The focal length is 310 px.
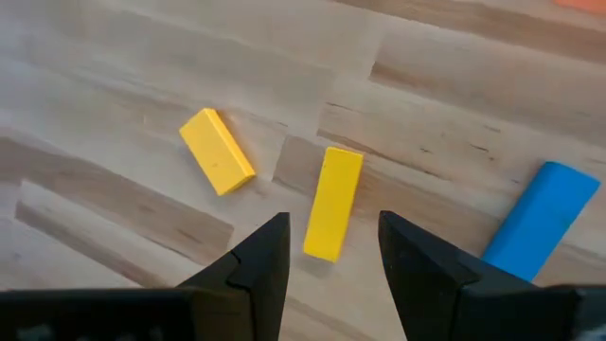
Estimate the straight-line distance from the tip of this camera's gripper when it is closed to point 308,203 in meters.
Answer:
0.118

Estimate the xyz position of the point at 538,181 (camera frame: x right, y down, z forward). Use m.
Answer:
(0.135, 0.006, 0.179)

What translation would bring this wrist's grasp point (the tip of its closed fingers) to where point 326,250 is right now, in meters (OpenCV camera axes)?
(0.001, 0.035, 0.097)

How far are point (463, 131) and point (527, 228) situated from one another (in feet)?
0.224

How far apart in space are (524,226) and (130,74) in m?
0.312

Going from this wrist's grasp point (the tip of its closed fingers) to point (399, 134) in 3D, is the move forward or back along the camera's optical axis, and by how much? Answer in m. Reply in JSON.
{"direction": "forward", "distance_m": 0.098}

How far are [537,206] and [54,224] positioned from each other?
1.307 ft

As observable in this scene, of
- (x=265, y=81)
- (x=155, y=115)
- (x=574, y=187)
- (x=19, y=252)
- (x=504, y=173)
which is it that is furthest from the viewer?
(x=19, y=252)

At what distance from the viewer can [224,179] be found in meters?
0.225

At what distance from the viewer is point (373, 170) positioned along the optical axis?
0.698ft

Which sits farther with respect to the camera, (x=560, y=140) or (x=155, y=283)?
(x=155, y=283)

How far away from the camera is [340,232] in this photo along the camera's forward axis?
0.203 metres

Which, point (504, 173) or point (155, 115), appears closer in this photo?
point (504, 173)

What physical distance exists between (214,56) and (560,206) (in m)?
0.251

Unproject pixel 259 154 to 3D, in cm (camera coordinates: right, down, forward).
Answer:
(-3.7, -1.2, 23.4)

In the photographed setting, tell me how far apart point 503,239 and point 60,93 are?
14.94 inches

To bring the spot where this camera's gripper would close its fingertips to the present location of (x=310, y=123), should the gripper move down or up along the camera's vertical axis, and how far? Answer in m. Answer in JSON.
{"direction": "up", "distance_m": 0.053}

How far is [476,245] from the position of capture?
0.652ft

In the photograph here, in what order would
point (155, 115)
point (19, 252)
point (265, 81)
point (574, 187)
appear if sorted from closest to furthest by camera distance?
point (574, 187) → point (265, 81) → point (155, 115) → point (19, 252)

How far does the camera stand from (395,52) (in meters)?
0.204

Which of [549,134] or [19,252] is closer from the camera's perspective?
[549,134]

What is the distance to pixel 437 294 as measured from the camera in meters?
0.066

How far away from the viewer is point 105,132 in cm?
27.1

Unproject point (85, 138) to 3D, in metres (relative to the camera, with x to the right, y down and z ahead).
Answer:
(-0.204, -0.030, 0.278)

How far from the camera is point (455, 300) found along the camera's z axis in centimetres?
6.0

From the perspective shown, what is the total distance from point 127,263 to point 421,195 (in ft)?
0.845

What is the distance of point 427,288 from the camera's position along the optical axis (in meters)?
0.070
